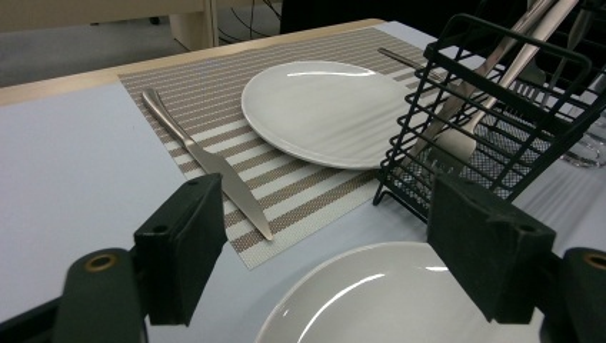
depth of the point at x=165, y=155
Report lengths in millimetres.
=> approximately 272 millimeters
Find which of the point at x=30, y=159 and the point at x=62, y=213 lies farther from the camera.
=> the point at x=30, y=159
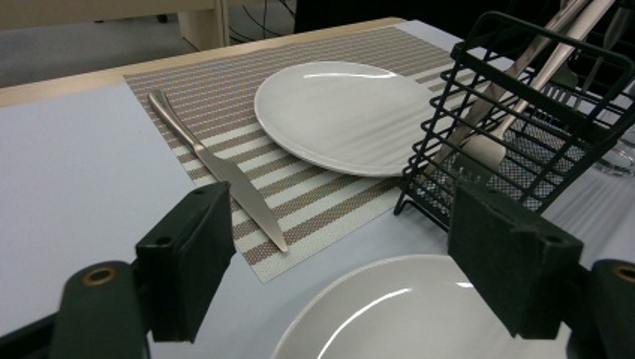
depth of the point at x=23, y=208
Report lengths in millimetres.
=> approximately 219 millimeters
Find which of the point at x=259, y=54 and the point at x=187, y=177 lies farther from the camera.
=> the point at x=259, y=54
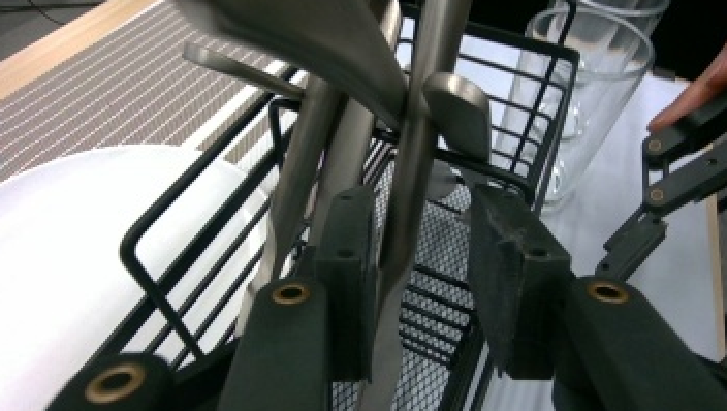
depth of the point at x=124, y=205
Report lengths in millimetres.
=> approximately 278 millimeters
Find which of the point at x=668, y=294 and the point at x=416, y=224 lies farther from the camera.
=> the point at x=668, y=294
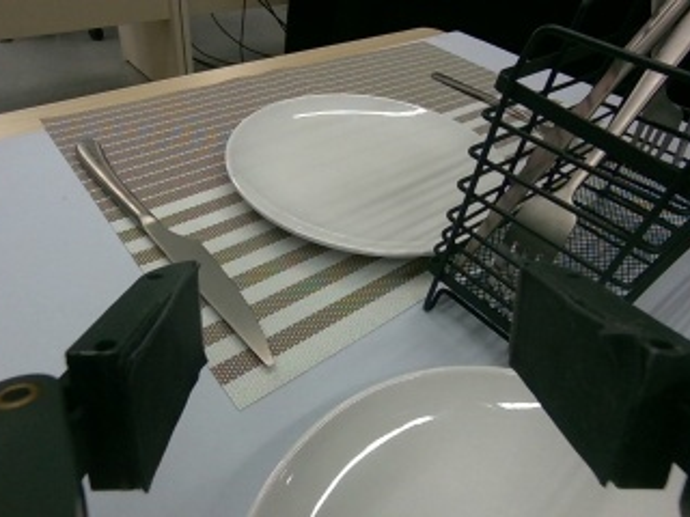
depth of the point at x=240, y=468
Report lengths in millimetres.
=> approximately 183 millimeters
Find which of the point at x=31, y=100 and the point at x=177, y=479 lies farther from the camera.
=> the point at x=31, y=100
